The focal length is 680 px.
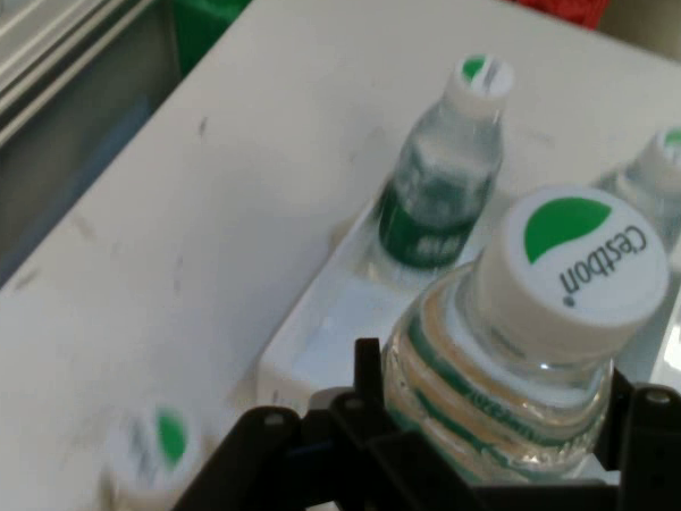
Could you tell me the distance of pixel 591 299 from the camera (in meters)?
0.121

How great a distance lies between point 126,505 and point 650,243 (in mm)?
178

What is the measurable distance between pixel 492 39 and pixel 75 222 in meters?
0.414

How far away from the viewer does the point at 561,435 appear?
14.4 cm

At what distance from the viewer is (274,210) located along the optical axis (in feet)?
1.705

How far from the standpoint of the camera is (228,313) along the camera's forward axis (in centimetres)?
46.8

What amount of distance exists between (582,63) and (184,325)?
0.446 metres

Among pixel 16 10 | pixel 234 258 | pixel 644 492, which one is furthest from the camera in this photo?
pixel 16 10

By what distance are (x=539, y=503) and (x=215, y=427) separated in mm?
343

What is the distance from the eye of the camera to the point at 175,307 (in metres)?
0.467

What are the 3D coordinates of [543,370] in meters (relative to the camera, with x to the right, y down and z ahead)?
(0.040, 0.023, 0.135)

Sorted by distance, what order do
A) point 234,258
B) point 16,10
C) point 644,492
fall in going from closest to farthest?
point 644,492 < point 234,258 < point 16,10

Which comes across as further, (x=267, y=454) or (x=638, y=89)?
(x=638, y=89)

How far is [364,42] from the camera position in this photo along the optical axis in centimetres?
63.8

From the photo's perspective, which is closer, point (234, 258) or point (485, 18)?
point (234, 258)

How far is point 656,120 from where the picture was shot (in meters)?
0.617

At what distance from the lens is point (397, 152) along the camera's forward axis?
22.25 inches

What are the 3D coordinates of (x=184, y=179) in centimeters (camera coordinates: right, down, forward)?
(-11.9, -5.8, 52.7)

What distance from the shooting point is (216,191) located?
0.524 m

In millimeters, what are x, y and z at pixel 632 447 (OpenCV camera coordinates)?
(48, 31, 113)

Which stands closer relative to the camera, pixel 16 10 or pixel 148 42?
pixel 16 10

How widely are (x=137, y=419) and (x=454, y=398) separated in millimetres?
123
